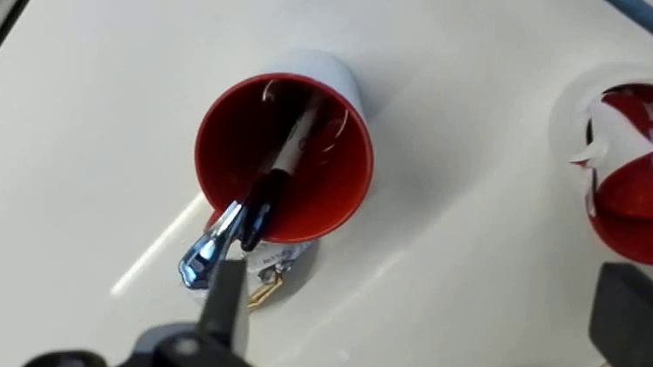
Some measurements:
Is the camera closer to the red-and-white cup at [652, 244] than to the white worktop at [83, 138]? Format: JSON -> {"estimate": true}
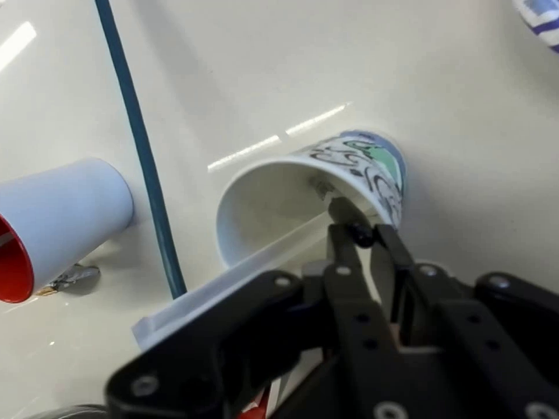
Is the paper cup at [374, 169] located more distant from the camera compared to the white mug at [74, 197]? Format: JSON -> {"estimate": false}
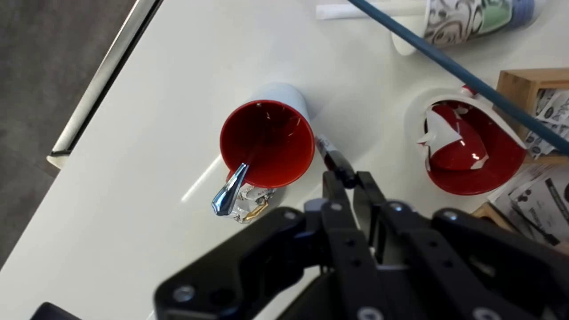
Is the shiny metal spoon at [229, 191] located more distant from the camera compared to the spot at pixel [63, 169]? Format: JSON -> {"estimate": false}
